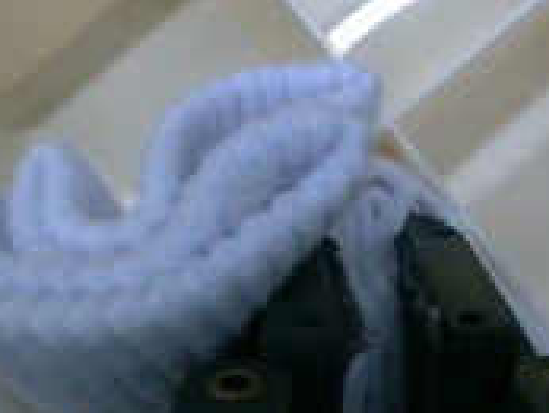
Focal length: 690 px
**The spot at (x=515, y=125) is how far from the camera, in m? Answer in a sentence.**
The spot at (x=515, y=125) appears at a camera distance of 0.148m.

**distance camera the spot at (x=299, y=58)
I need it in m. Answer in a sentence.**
The z-distance from the camera to the spot at (x=299, y=58) is 0.135m.

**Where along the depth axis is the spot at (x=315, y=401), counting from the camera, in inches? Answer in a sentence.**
The depth of the spot at (x=315, y=401) is 3.0in.

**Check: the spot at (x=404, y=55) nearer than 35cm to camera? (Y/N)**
Y

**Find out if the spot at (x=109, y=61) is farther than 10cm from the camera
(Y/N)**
Y

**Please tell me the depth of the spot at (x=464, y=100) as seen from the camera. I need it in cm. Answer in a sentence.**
The z-distance from the camera to the spot at (x=464, y=100) is 14.9cm.

